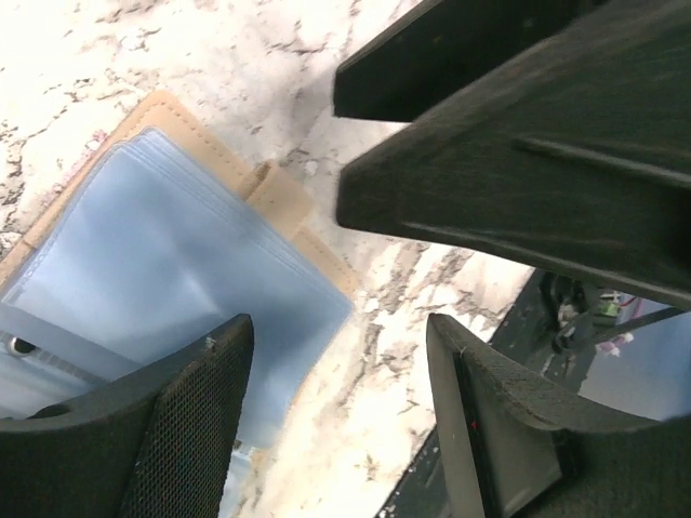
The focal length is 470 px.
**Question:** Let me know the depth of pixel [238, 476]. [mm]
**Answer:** 166 mm

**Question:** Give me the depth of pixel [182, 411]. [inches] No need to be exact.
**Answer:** 4 in

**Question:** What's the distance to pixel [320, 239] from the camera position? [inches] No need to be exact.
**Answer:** 8 in

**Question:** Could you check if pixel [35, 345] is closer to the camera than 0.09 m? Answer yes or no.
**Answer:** No

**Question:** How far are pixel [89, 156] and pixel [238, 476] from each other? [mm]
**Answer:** 116 mm

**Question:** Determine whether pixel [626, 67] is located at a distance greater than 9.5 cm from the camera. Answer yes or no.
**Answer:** No

